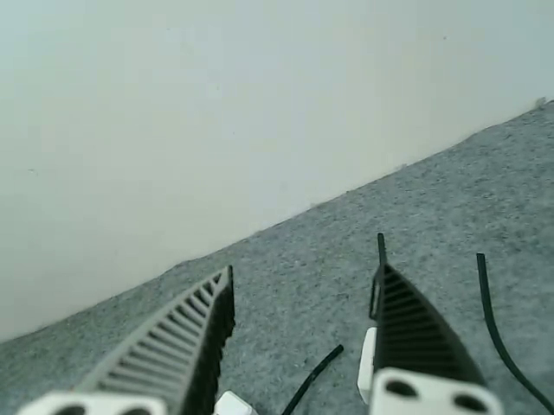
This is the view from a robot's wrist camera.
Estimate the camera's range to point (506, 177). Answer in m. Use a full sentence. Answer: Point (506, 177) appears at a camera distance of 0.392 metres.
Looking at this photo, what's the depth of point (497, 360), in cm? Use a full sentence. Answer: The distance between the lens and point (497, 360) is 23.7 centimetres.
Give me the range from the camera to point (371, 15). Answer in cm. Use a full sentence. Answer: Measured from the camera, point (371, 15) is 42.4 centimetres away.
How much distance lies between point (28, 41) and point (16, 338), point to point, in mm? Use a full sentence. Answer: The straight-line distance between point (28, 41) and point (16, 338) is 364 millimetres.
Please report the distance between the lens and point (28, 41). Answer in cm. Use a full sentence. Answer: The range from the camera to point (28, 41) is 37.9 centimetres.
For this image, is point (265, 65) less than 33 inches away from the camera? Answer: yep
